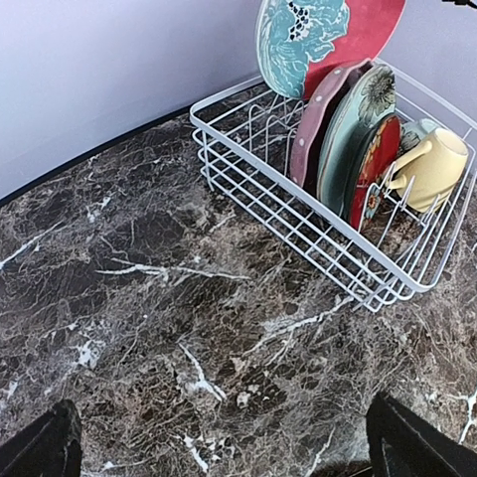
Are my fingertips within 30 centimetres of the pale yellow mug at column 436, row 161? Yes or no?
no
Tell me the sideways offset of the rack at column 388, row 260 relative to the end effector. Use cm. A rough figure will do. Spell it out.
right fourteen centimetres
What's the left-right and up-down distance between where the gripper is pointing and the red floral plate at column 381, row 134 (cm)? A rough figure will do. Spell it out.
right eighteen centimetres; up six centimetres
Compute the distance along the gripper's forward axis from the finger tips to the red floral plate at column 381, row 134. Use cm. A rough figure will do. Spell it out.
thirty centimetres
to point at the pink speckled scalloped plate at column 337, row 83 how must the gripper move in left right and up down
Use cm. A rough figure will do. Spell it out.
right twelve centimetres; up eleven centimetres
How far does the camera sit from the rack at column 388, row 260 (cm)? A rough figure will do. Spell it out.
twenty-six centimetres
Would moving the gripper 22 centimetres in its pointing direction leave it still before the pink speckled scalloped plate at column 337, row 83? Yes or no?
yes
